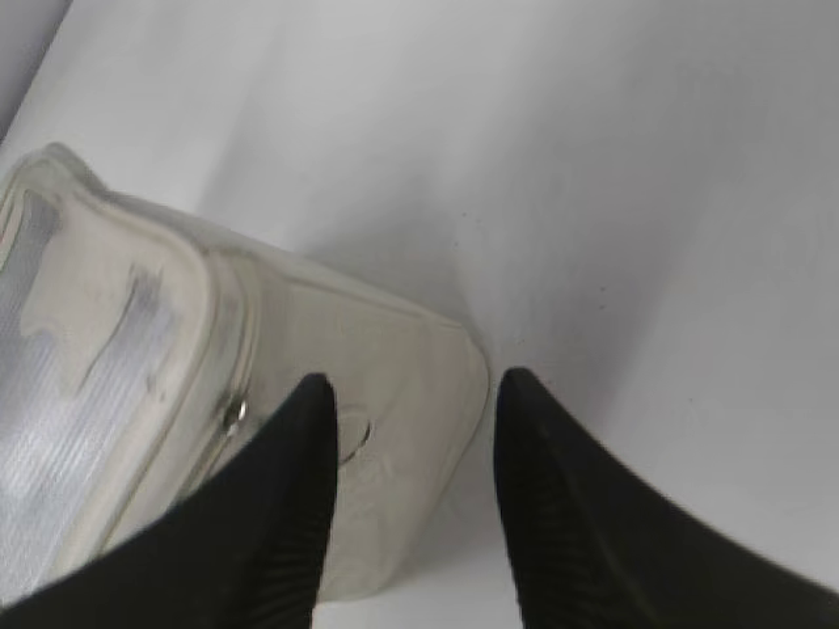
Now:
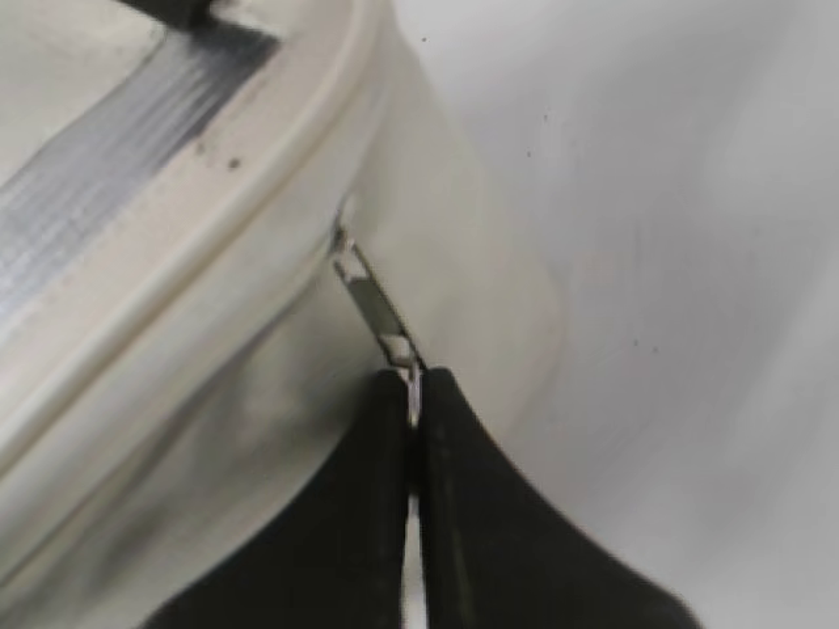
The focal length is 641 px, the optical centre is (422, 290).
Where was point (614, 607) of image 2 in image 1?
on the gripper
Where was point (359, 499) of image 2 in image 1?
on the gripper
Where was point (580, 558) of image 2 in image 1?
on the gripper
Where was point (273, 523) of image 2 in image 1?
on the gripper
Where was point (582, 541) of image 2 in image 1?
on the gripper
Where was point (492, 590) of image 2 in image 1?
on the gripper
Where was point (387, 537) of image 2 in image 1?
on the gripper
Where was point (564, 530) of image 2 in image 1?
on the gripper
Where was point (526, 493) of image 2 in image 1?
on the gripper
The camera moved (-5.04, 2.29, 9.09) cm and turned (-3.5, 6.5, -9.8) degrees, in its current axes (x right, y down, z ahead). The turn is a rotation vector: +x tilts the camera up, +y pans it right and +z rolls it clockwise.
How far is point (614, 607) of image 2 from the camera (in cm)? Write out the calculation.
Match in image 1: it moves with the camera, so can't triangulate
Estimated depth ~ 5.6 cm
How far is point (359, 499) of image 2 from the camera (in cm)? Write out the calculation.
Match in image 1: it moves with the camera, so can't triangulate
Estimated depth ~ 7.8 cm
